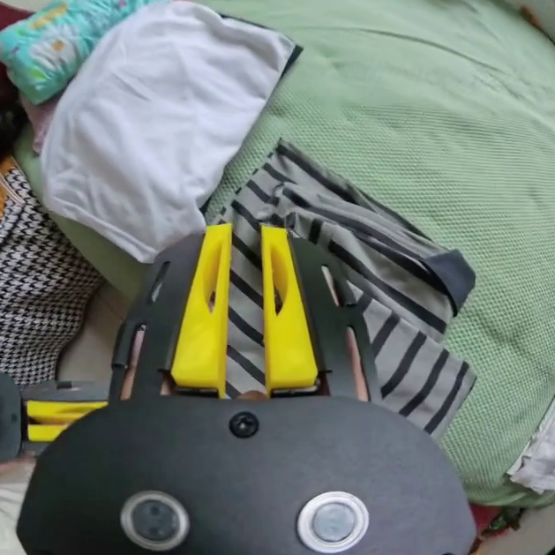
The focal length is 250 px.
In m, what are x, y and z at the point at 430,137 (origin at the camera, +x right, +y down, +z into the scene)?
(0.236, -0.197, 0.292)

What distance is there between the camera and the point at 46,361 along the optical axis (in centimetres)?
69.5

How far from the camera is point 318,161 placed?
0.992ft

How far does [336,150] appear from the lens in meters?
0.305

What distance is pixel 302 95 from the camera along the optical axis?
31.3 cm

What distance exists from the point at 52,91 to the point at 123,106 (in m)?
0.347

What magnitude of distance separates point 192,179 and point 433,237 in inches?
11.88

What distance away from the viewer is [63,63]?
0.243 meters

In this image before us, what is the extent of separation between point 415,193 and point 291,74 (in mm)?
275

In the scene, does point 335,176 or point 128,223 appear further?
point 335,176

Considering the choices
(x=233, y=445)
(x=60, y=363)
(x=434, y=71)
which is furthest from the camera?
(x=60, y=363)

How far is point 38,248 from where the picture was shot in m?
0.465

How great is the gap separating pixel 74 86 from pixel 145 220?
0.238 meters

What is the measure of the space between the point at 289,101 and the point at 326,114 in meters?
0.063

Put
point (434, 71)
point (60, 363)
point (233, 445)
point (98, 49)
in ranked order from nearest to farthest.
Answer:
1. point (233, 445)
2. point (98, 49)
3. point (434, 71)
4. point (60, 363)

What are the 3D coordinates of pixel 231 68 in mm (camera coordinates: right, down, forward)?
(-55, -269, 242)

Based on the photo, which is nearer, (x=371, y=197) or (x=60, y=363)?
(x=371, y=197)

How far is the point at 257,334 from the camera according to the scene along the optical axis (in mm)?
269

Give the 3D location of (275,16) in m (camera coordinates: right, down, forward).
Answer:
(0.012, -0.562, 0.343)

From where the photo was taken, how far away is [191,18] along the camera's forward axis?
201 millimetres

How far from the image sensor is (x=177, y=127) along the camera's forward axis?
23.3 centimetres

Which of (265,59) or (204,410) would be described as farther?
(265,59)

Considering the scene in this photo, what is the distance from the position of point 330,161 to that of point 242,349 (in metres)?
0.264
